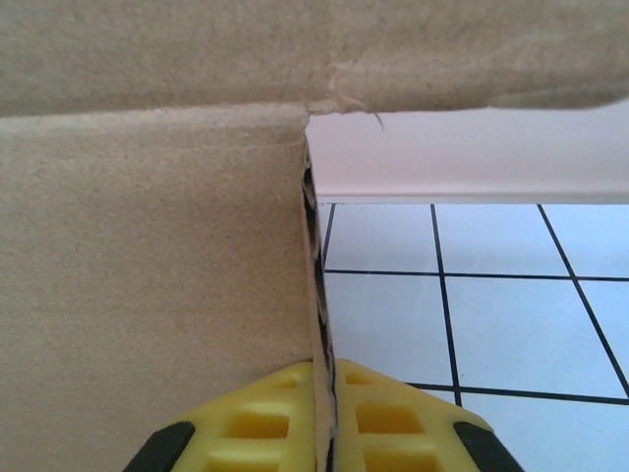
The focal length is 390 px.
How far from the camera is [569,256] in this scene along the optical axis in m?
0.317

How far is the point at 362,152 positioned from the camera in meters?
0.406

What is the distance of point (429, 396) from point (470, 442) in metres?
0.015

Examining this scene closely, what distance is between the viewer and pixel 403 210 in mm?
386

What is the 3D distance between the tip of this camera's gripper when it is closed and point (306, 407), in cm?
2.5

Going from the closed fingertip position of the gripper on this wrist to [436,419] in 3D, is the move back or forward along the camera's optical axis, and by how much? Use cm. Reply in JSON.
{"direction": "back", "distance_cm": 2.9}

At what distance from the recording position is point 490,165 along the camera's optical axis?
39.5cm

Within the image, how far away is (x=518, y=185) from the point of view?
1.300 ft

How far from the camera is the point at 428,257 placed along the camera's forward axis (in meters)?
0.335

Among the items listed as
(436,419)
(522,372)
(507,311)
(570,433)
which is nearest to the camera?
(436,419)

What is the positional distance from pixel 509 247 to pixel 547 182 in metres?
0.111

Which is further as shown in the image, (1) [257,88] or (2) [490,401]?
(2) [490,401]

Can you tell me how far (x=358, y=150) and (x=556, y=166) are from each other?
199mm

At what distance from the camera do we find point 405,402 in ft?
0.229

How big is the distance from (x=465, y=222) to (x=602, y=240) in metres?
0.111

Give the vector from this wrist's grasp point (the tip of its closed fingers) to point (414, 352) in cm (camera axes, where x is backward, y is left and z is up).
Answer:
(-17.3, -6.7, -4.3)

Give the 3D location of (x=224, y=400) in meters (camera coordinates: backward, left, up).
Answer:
(-0.071, 0.016, -0.029)

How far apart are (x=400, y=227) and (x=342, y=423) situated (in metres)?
0.317

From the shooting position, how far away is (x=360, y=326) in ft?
0.943

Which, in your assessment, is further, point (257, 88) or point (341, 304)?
point (341, 304)

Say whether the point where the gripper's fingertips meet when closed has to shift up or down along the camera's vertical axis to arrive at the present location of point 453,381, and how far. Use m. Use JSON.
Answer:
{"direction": "down", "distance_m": 0.056}

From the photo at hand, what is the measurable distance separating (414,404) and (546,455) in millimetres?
200

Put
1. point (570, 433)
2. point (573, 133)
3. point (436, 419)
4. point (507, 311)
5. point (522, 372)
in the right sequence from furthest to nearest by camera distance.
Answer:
point (573, 133), point (507, 311), point (522, 372), point (570, 433), point (436, 419)

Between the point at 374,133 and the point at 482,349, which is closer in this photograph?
the point at 482,349

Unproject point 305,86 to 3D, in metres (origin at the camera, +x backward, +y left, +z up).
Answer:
(-0.080, 0.002, 0.032)

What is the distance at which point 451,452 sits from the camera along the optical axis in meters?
0.055

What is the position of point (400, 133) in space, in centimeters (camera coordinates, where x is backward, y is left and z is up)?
(-38.7, -8.6, 10.7)
